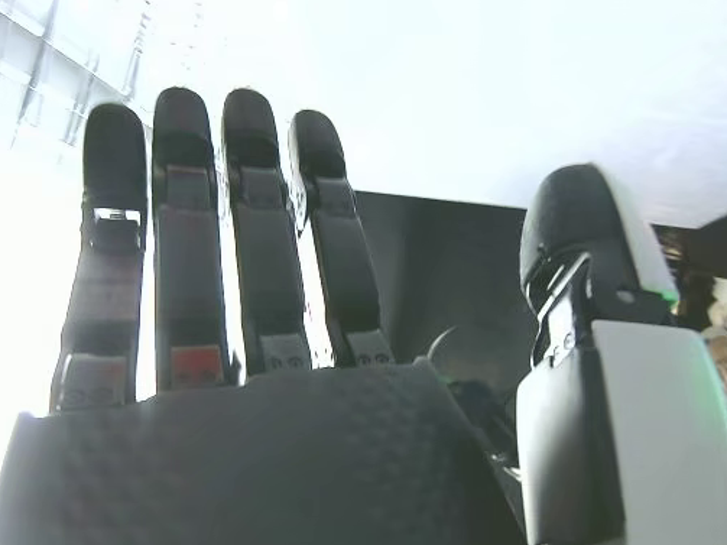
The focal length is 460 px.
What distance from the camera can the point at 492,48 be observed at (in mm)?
294

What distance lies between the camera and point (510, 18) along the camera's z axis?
0.265 metres

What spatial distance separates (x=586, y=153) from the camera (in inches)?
15.75

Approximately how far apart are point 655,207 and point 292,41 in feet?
1.272

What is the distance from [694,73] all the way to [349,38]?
0.701 ft

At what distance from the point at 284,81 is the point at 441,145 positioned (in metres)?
0.155

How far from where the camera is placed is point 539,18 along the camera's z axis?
0.261 metres

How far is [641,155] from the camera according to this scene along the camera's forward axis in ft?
1.249

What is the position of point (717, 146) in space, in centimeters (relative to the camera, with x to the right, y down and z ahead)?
(27.0, -9.7, 34.5)

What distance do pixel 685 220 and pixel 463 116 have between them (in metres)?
0.286

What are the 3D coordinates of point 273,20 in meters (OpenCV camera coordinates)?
(-0.058, -0.161, 0.306)

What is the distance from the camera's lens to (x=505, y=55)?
29.9 cm

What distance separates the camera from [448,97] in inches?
14.20

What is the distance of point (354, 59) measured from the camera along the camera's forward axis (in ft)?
1.096

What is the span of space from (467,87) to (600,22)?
0.104 meters

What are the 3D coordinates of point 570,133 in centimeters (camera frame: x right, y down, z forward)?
(16.6, -11.2, 37.6)

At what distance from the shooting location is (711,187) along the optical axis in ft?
1.321

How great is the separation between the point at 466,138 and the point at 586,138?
0.099 m
